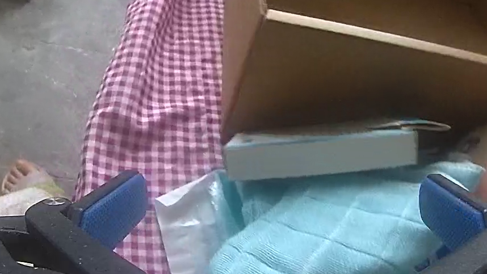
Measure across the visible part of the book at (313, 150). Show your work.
True size ≈ 10.8 cm
Edge pixels: (224, 159), (418, 141)
Size in pixels = √((418 - 224)² + (159 - 141)²) = 195 px
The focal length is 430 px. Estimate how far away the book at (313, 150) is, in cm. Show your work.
Distance = focal length × true size / size in pixels = 430 × 10.8 / 195 = 23.8 cm
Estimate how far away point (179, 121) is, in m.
0.300
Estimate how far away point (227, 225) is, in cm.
24.1
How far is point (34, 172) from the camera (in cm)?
63.0
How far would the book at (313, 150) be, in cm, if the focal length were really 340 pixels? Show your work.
Distance = focal length × true size / size in pixels = 340 × 10.8 / 195 = 18.8 cm
